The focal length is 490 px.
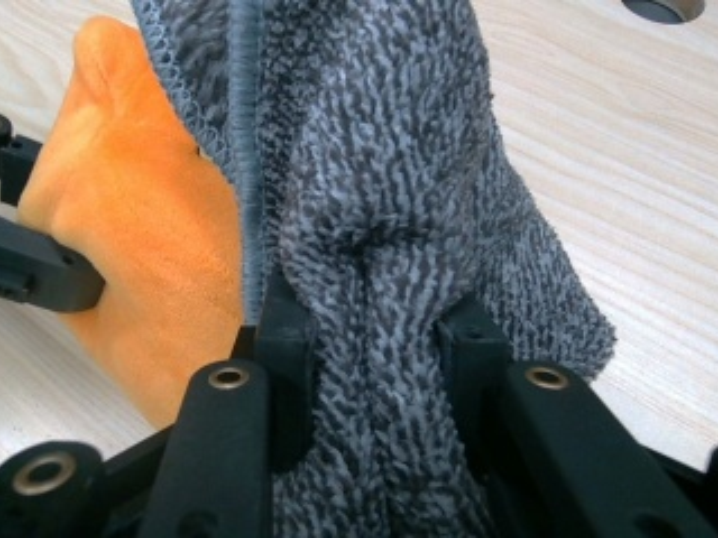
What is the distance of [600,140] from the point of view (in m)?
0.264

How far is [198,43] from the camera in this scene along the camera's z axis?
0.085 meters

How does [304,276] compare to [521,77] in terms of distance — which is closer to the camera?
[304,276]

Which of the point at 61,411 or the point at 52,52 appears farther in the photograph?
the point at 52,52

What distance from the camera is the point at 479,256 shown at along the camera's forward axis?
11.0 centimetres

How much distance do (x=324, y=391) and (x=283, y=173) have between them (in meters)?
0.038

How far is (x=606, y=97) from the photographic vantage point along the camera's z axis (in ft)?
0.915

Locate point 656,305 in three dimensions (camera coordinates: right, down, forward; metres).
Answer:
(0.129, 0.016, 0.224)

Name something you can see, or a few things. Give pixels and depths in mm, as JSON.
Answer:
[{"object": "orange plush", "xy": [146, 225], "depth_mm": 122}]

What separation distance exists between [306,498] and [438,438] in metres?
0.022

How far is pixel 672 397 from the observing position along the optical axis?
0.207m

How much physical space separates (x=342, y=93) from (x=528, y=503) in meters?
0.065

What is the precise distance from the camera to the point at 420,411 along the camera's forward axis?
7.5cm

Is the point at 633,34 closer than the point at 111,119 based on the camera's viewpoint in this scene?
No

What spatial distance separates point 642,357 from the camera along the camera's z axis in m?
0.214

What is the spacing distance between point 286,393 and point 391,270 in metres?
0.026

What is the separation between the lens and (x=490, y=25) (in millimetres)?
301

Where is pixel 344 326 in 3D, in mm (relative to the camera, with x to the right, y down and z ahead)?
(-3, 9, 79)
